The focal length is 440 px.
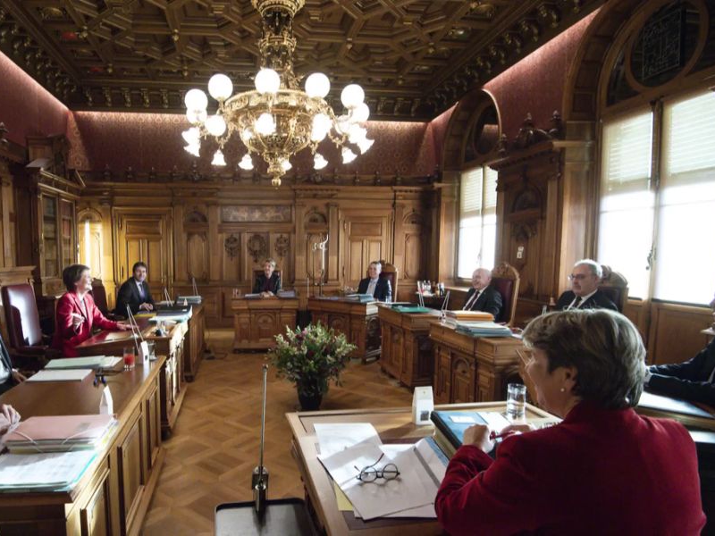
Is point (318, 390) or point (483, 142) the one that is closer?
point (318, 390)

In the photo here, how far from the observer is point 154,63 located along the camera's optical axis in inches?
253

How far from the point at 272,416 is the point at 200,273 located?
4570 millimetres

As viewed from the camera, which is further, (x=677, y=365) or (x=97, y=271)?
(x=97, y=271)

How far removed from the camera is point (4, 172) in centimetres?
527

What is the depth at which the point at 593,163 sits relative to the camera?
4.61 metres

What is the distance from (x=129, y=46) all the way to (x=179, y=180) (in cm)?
229

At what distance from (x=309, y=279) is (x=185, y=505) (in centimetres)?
556

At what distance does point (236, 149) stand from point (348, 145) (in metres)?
2.13

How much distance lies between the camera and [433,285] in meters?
7.57

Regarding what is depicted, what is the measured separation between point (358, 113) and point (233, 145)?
4916 mm

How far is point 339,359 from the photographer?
149 inches

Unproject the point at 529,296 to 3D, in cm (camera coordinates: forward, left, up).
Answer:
(524, -204, -34)

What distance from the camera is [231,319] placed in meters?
7.87

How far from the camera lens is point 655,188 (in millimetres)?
3938

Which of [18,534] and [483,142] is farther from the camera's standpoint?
[483,142]

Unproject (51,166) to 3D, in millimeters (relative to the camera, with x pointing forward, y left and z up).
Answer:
(6067, 4245, 1405)

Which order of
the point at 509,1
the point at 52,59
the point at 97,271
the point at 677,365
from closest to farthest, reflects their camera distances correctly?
the point at 677,365, the point at 509,1, the point at 52,59, the point at 97,271

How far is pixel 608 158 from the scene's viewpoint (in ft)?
14.7

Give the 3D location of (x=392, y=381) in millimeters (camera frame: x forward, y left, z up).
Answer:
(5019, -402, -1290)

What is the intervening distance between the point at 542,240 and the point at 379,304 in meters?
2.04

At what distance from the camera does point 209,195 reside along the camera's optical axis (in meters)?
7.73

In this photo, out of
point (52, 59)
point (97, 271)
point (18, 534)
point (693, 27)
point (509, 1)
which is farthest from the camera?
point (97, 271)
